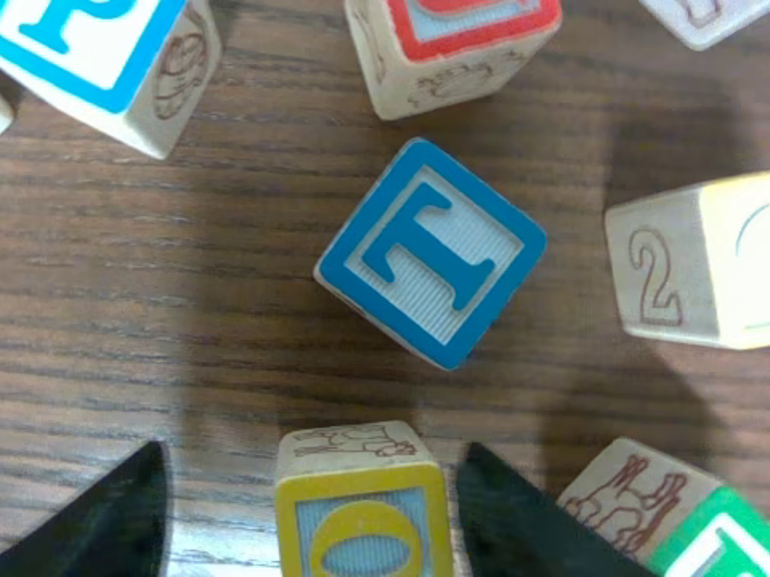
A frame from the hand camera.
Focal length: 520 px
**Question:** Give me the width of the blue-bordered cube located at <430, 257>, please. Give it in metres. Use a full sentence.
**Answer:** The estimated width of the blue-bordered cube located at <430, 257> is 0.030 metres.

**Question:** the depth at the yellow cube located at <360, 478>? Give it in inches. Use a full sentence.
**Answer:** From the lens, the yellow cube located at <360, 478> is about 3.6 inches away.

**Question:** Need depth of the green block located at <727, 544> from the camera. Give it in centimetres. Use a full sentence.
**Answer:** The distance from the camera to the green block located at <727, 544> is 9.0 centimetres.

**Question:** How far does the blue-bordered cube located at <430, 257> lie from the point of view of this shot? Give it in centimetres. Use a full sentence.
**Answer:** The camera sees the blue-bordered cube located at <430, 257> at a depth of 8.9 centimetres.

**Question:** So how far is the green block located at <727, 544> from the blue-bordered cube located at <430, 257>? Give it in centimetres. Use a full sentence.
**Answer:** From the green block located at <727, 544> to the blue-bordered cube located at <430, 257> it is 7.2 centimetres.

